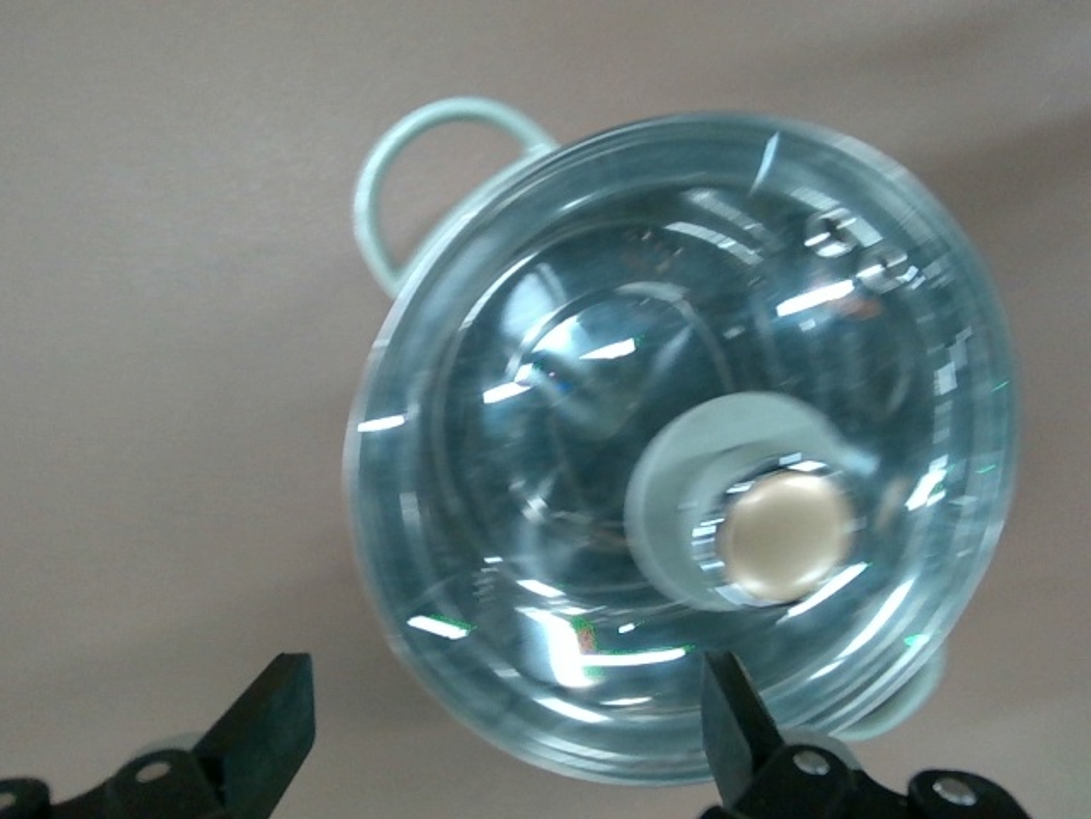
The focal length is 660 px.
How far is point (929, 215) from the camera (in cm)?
22.8
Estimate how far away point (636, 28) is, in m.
0.325
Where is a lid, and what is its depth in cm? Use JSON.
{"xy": [781, 507], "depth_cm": 17.5}
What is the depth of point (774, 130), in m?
0.206
